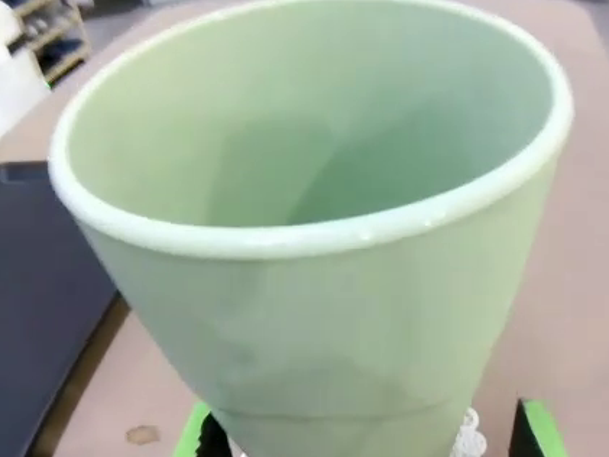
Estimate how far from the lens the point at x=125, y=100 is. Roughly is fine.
4in
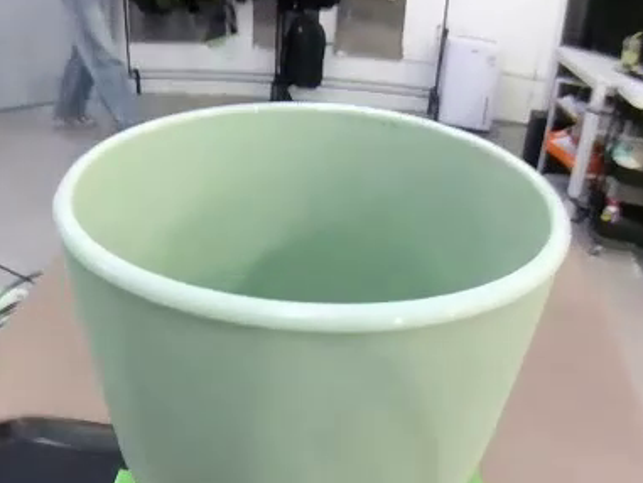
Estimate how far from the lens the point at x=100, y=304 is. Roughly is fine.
3in
